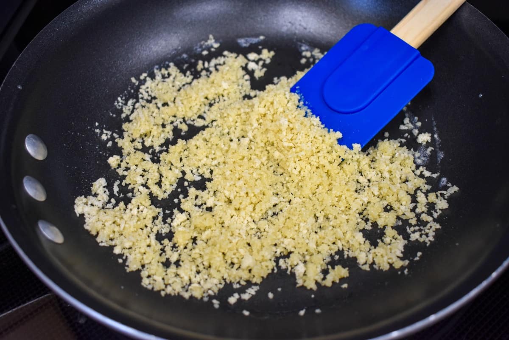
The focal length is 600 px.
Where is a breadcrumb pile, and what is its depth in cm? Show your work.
Location: (252, 187)
Opposite edges: (99, 178), (441, 209)
Size in the image = sqrt((441 - 99)^2 + (209 - 178)^2) = 343 px
True size ≈ 19.7 cm
Depth = focal length * true size / size in the image = 600 * 19.7 / 343 = 34.5 cm
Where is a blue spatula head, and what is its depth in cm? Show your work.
Location: (363, 82)
Opposite edges: (313, 113), (418, 51)
Size in the image = sqrt((418 - 313)^2 + (113 - 51)^2) = 122 px
True size ≈ 7.3 cm
Depth = focal length * true size / size in the image = 600 * 7.3 / 122 = 35.9 cm
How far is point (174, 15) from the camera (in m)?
0.409
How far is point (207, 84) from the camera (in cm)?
38.8
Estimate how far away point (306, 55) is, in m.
0.413
